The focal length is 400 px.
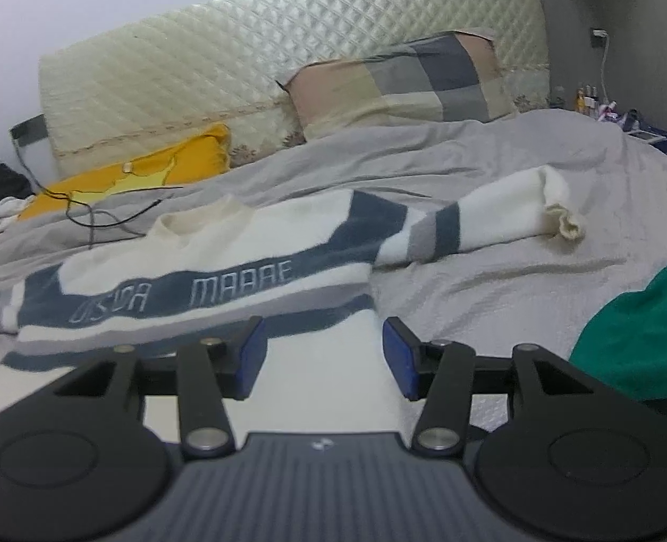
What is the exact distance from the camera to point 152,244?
24.35 inches

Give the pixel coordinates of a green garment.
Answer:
(664, 328)

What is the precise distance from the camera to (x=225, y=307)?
0.437m

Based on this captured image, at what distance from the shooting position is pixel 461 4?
1.018 meters

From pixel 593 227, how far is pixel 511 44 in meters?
0.986

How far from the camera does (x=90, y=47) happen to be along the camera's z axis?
2.950 ft

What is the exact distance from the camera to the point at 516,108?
44.77 inches

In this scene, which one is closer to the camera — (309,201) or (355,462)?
(355,462)

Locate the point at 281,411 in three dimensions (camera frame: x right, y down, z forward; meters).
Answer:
(-0.042, 0.117, 0.309)

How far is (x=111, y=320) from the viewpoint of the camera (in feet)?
1.418

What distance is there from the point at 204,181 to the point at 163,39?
1.824 feet

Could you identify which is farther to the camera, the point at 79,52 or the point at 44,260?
the point at 79,52

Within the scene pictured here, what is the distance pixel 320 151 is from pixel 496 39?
0.816 metres

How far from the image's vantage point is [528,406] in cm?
6.4

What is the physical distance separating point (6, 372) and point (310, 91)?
953 mm

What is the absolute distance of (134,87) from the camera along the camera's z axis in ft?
3.212

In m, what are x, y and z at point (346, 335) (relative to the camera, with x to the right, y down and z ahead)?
(0.012, 0.062, 0.380)

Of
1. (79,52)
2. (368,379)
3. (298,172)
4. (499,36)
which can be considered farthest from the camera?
(499,36)
